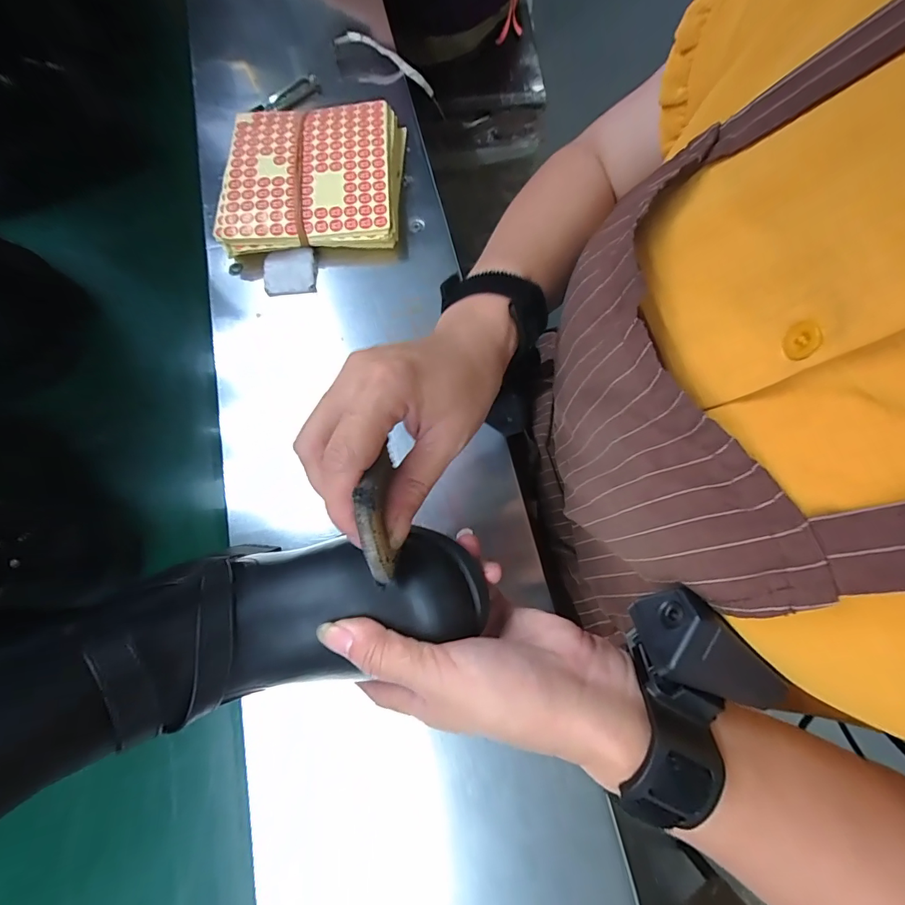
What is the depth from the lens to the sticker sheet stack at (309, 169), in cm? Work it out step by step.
Opposite edges: (223, 179), (403, 179)
Real span parallel to the image plane ≈ 18.2 cm
Span in the image = 403 - 223 = 180 px
Focal length ≈ 420 px
Distance = focal length * real span / span in the image = 420 * 18.2 / 180 = 42.5 cm
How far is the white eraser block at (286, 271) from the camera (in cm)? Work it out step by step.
Opposite edges: (262, 271), (317, 271)
Real span parallel to the image plane ≈ 5.3 cm
Span in the image = 317 - 262 = 55 px
Distance = focal length * real span / span in the image = 420 * 5.3 / 55 = 40.5 cm
